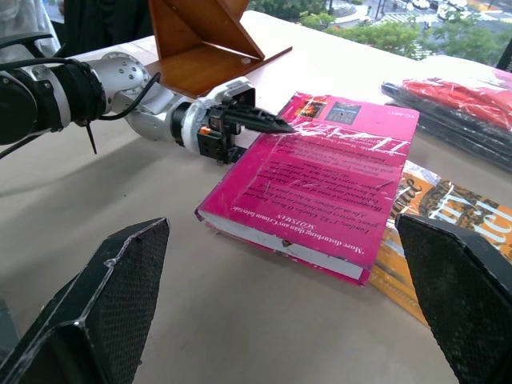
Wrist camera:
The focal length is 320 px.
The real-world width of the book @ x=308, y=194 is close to 14 centimetres.
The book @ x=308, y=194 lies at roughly 27 centimetres from the camera.
